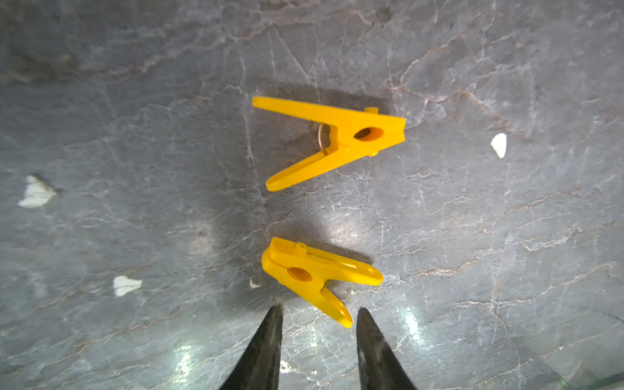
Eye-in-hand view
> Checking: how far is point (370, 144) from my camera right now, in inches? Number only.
3.1
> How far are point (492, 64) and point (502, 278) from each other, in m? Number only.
0.119
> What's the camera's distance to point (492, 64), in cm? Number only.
9.4
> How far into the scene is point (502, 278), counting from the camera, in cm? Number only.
13.8
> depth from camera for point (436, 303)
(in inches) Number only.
5.1
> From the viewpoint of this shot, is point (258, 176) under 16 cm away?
yes
